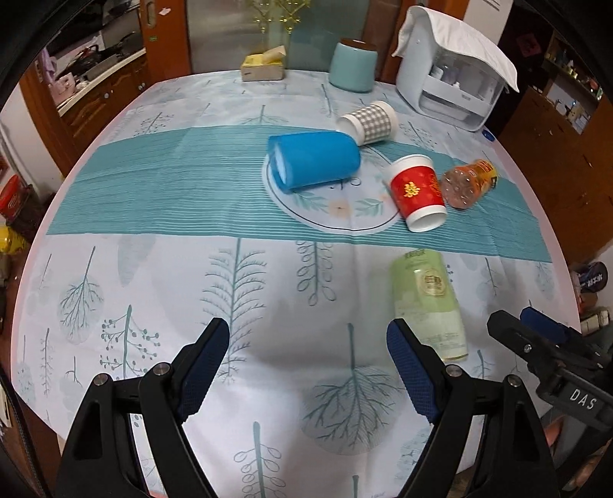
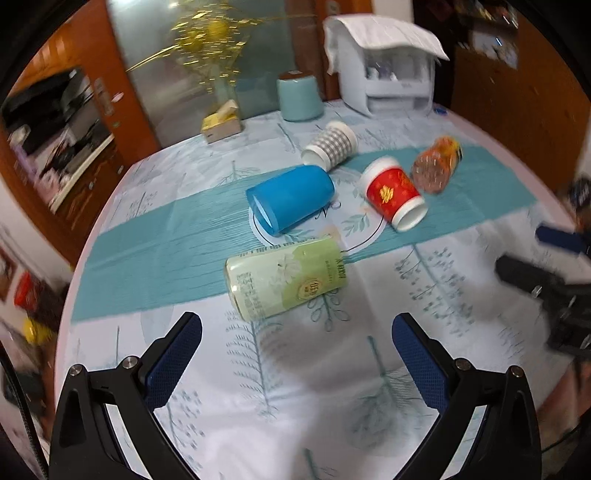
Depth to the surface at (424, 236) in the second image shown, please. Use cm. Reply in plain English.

Close to 26.1 cm.

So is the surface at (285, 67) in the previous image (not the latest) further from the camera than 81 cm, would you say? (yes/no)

no

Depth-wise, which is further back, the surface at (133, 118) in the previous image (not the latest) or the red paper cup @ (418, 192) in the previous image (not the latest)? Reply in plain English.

The surface at (133, 118) in the previous image (not the latest) is deeper.

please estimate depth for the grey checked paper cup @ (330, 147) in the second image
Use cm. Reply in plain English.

It's roughly 32.9 cm from the lens.

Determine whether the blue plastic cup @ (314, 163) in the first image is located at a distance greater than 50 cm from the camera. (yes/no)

no

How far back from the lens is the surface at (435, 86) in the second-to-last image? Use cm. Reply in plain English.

36.5 cm, roughly.

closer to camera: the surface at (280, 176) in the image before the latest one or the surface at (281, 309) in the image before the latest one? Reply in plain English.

the surface at (281, 309) in the image before the latest one

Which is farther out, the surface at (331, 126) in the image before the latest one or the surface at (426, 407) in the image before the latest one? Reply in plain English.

I'd go with the surface at (331, 126) in the image before the latest one.

